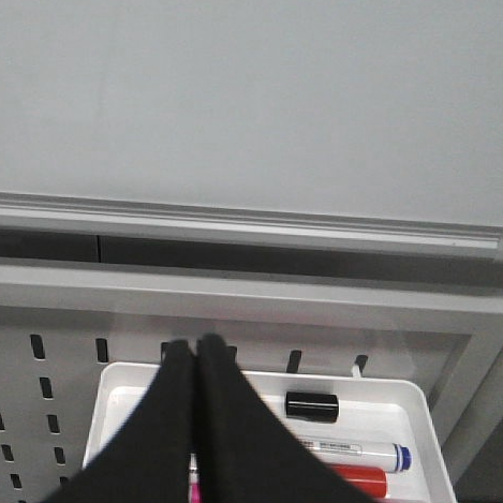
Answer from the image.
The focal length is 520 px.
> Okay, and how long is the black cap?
Best guess, 3.3 cm.
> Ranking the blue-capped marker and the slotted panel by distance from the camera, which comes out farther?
The slotted panel is deeper.
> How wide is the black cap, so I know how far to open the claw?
Maybe 1.7 cm.
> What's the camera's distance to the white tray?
Approximately 33.0 cm.
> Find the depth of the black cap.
The black cap sits about 33.0 cm away.
